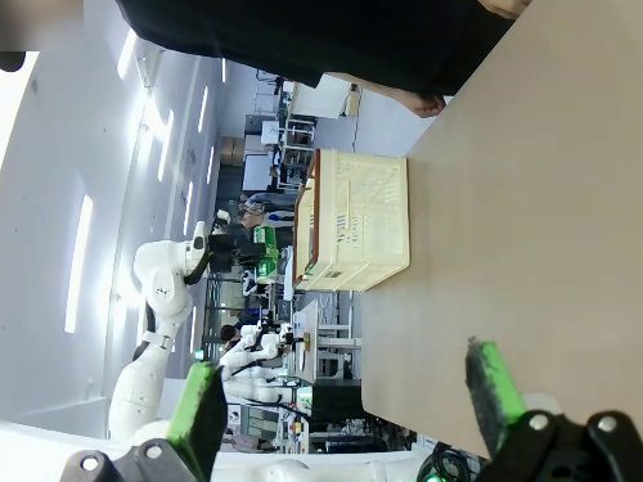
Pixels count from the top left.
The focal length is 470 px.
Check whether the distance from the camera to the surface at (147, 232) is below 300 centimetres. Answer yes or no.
no
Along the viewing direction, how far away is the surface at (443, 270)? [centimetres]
80 centimetres.
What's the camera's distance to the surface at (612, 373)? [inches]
Roughly 15 inches.
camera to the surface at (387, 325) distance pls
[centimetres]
About 108 centimetres from the camera.
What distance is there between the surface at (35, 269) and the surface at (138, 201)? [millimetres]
1721 millimetres
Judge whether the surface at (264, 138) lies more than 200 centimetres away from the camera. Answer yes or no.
yes
